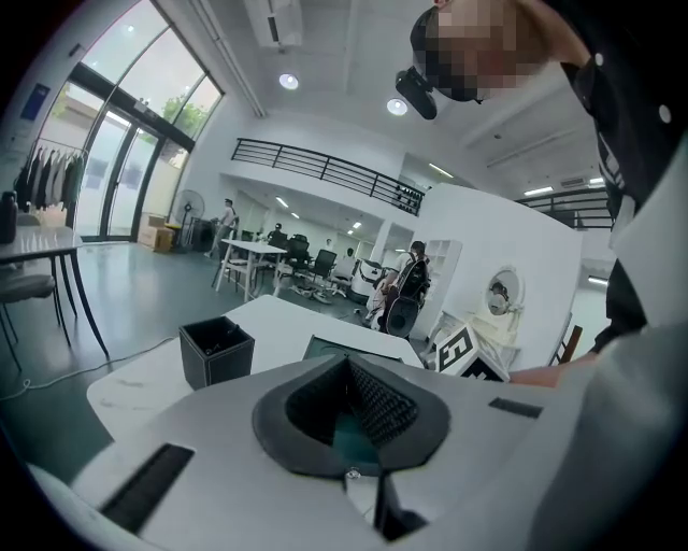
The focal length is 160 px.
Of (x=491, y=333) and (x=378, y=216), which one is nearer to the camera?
(x=491, y=333)

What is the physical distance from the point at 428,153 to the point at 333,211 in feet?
12.461

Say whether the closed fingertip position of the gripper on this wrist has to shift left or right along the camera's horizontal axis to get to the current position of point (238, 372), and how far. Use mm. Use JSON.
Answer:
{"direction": "left", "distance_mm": 184}

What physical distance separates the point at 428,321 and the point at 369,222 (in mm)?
3745

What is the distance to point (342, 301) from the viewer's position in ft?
11.725

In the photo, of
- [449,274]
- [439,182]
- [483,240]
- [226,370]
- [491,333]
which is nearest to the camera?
[226,370]

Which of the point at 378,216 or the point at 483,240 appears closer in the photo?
the point at 483,240

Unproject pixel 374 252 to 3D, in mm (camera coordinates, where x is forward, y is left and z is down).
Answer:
(4673, -861, -620)

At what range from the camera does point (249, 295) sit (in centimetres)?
229.7

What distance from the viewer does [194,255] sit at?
3.055 m

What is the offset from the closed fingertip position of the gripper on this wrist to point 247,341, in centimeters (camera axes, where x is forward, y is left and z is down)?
(11.8, 16.5, 5.7)

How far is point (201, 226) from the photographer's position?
3366mm

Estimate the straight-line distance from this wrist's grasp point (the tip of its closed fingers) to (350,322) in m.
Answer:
2.663

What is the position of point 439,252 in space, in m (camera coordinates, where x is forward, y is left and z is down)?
(2.805, -1.774, -0.400)

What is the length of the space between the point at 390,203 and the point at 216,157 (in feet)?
17.720

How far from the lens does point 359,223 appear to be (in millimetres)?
5811

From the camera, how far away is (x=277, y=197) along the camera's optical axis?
5.258 m

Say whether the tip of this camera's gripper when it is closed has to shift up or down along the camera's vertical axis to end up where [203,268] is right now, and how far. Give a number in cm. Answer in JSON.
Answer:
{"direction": "up", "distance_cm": 15.2}

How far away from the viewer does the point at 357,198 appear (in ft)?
14.185

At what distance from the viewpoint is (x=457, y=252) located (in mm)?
2537

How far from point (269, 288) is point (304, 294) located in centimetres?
68.6

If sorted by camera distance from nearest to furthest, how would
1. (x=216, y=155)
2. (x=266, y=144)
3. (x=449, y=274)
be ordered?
(x=449, y=274)
(x=216, y=155)
(x=266, y=144)

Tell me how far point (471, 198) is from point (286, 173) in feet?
15.038

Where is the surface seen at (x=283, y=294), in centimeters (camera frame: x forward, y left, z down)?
(288.6, 114.9, 38.7)

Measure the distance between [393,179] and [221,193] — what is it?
5.489 meters

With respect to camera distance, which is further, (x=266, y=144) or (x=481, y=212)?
(x=266, y=144)

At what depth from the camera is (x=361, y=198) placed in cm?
433.1
